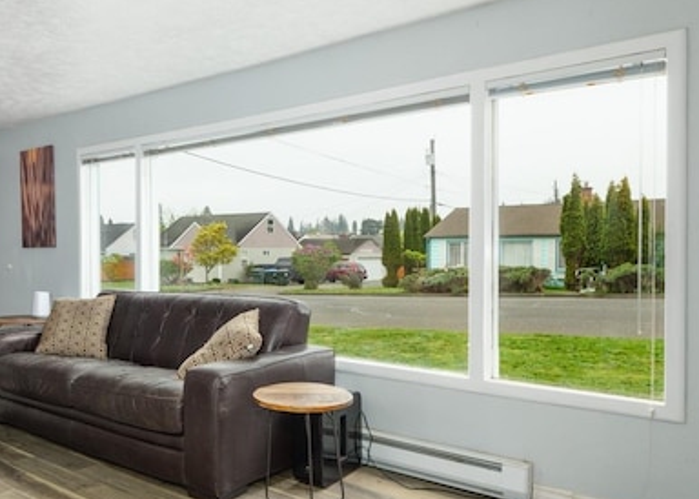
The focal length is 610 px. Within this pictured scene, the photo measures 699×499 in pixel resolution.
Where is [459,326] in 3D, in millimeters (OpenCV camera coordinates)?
(579, 423, 3392)

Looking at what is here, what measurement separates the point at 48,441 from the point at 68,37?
2400 millimetres

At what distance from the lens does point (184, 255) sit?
4670 millimetres

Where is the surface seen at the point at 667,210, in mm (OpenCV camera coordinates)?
(1305, -155, 2789)

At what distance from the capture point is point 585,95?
3120mm

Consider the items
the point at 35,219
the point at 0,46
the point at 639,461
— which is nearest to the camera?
the point at 639,461

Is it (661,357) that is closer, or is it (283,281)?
(661,357)

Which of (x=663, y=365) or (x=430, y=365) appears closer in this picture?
(x=663, y=365)

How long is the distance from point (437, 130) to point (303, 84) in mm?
901

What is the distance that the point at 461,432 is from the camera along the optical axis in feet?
10.4

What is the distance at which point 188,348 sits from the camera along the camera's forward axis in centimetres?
361

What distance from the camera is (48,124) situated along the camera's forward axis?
5.34 meters

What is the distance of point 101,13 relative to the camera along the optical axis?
3052 millimetres

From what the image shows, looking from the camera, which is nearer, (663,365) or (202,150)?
(663,365)

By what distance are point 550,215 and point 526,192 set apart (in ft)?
0.53

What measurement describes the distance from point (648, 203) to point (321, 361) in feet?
5.62

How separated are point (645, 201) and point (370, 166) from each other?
4.86 feet

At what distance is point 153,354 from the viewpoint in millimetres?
3719

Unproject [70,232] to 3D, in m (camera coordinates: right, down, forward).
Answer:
(-2.48, -0.16, 5.14)

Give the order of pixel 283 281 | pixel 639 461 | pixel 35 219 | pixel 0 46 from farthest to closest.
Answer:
pixel 35 219
pixel 283 281
pixel 0 46
pixel 639 461

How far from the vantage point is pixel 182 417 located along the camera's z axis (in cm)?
277

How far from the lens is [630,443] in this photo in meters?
2.79

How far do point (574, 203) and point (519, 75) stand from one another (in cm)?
67
